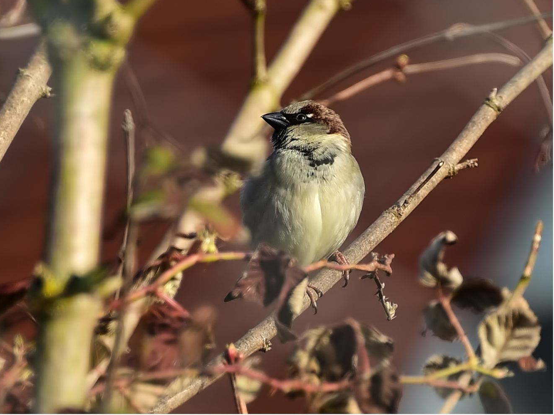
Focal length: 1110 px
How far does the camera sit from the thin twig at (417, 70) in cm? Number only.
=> 61
